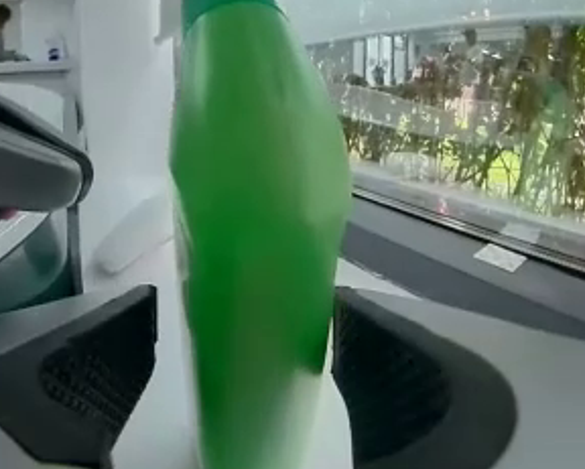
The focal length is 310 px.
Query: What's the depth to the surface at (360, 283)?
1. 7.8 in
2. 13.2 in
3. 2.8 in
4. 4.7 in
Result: 2. 13.2 in
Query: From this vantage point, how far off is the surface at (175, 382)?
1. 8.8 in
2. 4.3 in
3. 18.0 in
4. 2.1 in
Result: 1. 8.8 in
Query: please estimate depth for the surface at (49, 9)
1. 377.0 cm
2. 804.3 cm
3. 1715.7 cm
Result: 1. 377.0 cm
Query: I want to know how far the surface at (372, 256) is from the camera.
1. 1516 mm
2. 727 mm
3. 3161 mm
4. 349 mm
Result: 4. 349 mm
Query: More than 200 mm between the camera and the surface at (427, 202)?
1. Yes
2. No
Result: 1. Yes
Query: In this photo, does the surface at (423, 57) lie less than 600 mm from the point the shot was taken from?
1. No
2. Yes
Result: 2. Yes
